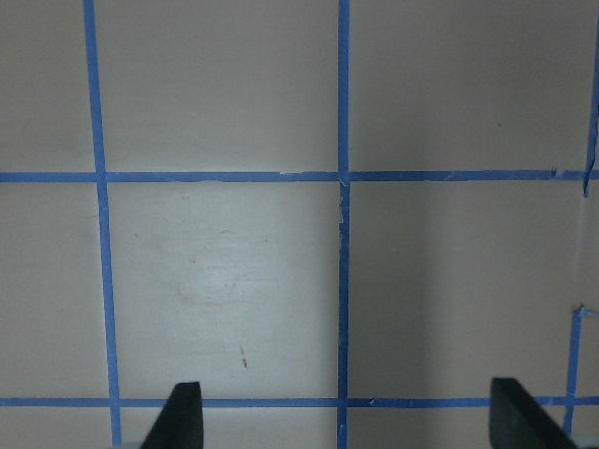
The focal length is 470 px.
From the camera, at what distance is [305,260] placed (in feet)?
1.580

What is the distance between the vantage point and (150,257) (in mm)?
484

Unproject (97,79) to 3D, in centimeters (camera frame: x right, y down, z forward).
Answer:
(-19.5, -14.0, 45.8)

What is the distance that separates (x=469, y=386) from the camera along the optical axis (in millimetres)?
500

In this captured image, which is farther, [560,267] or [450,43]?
[560,267]

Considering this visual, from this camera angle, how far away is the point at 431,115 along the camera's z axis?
45.7 centimetres

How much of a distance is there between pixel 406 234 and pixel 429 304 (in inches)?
3.07

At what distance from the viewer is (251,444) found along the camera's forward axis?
0.513m

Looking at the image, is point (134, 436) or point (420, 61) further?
point (134, 436)

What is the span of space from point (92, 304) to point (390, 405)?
0.330 m

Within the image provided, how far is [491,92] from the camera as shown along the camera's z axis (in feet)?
1.485

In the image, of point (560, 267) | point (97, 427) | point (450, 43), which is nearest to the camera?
point (450, 43)

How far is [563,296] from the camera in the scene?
0.483m

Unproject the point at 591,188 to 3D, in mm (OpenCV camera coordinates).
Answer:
(290, -36, 465)

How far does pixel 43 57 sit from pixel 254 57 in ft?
0.665

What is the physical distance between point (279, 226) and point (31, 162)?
25.4 centimetres

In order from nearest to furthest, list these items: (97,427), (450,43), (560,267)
(450,43) → (560,267) → (97,427)

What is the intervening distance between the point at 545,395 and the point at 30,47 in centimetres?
63.0

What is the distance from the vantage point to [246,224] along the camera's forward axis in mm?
477

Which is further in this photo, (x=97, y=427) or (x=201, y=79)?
(x=97, y=427)

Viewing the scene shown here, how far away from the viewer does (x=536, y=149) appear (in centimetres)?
46.0

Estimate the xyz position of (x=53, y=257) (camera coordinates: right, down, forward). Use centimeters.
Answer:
(-25.1, 3.3, 48.5)

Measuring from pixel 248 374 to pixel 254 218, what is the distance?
0.167 m
